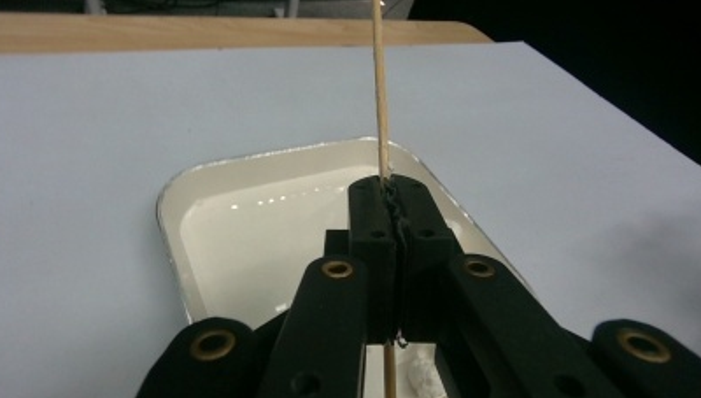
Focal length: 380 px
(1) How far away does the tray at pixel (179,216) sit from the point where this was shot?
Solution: approx. 0.183m
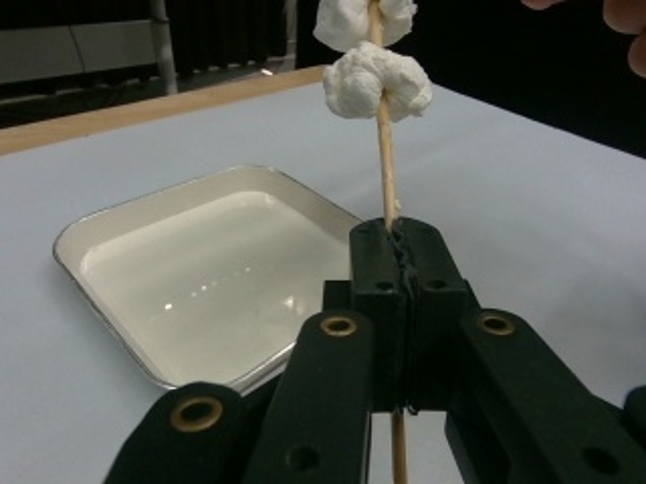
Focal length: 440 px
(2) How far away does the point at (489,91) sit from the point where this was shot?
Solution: approx. 0.821m
